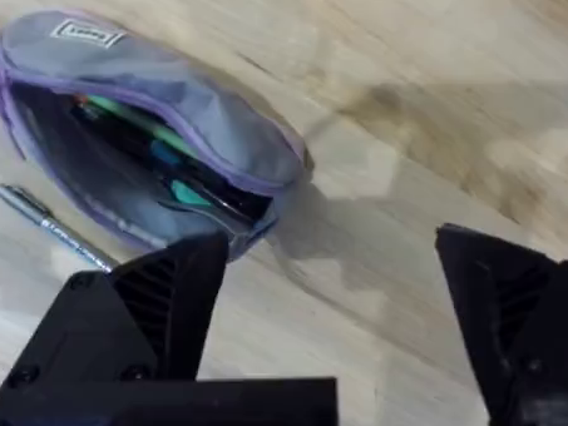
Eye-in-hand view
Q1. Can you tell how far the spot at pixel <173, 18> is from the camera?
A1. 13.8 in

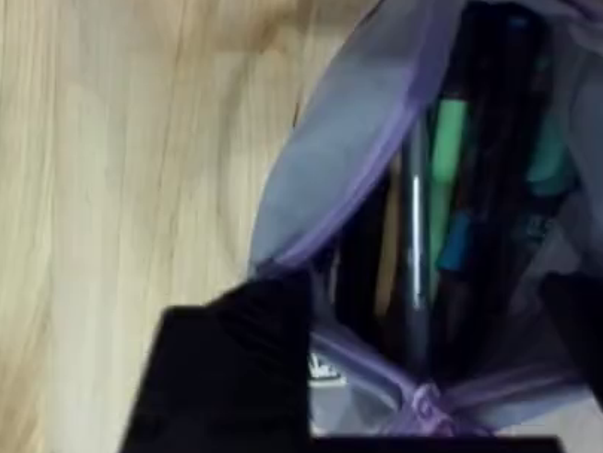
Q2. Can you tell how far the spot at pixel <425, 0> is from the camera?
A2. 6.8 in

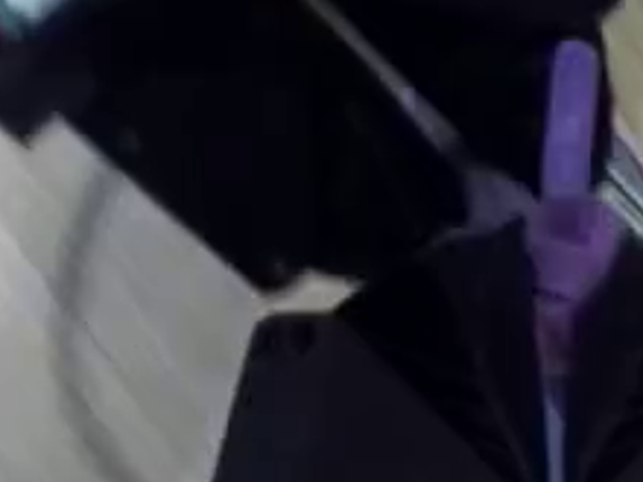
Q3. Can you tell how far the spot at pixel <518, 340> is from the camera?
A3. 6.6 in

